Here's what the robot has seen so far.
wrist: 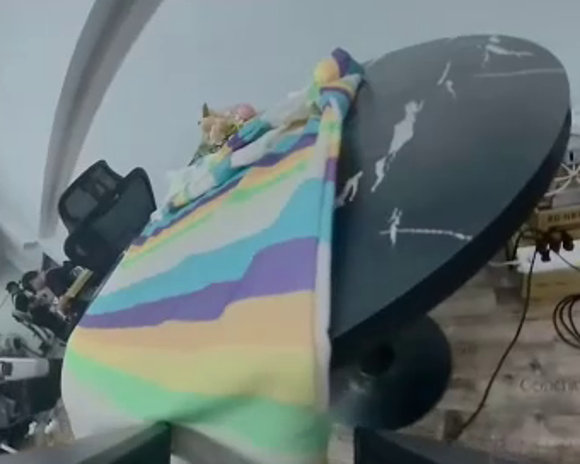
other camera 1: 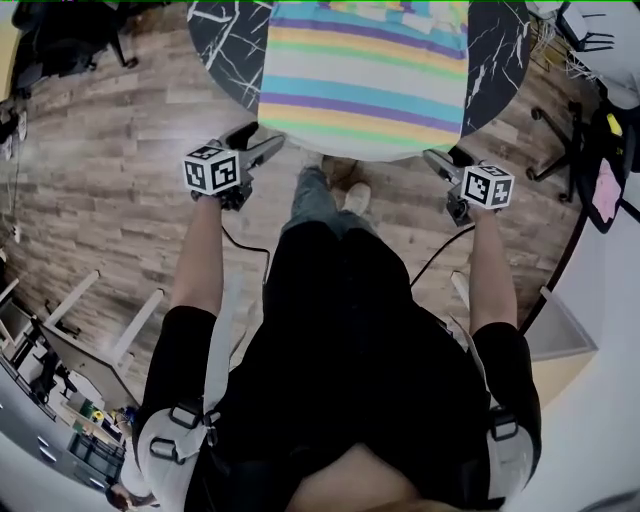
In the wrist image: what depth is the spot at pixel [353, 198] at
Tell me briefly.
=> The camera is 0.122 m from the spot at pixel [353, 198].
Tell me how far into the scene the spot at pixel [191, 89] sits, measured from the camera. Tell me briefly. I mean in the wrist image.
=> It's roughly 1.042 m from the lens.
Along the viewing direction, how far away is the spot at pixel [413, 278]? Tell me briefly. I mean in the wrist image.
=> It's roughly 0.071 m from the lens.
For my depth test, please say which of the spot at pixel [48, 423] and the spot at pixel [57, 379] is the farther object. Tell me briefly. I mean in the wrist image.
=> It's the spot at pixel [48, 423].
